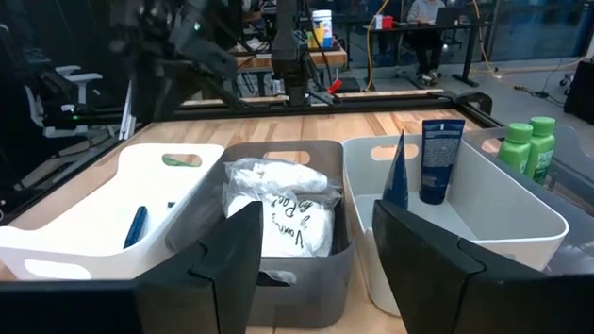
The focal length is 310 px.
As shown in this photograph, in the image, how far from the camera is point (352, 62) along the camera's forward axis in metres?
4.100

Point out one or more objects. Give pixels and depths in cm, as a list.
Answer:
- seated person (428, 11): 352.3 cm

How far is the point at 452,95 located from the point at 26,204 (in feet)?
2.750

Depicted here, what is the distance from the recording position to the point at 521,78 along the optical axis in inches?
156.77

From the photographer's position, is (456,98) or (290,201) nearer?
(290,201)

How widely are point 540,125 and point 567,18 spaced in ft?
17.715

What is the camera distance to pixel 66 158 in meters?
2.722

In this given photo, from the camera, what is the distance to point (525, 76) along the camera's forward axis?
3994 mm

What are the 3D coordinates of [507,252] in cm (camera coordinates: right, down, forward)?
(13.4, 5.4, 19.5)

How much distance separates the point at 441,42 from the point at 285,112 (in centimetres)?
365.8

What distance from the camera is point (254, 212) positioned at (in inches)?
3.76

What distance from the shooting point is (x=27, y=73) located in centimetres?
69.2

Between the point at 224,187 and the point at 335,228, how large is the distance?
129 millimetres

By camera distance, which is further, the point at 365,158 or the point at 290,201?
the point at 365,158

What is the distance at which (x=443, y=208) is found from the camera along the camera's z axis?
1.189 ft

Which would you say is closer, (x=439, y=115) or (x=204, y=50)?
(x=204, y=50)

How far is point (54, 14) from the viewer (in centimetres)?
231.5

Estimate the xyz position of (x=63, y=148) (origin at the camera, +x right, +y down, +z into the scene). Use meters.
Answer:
(-2.196, -0.173, 2.852)
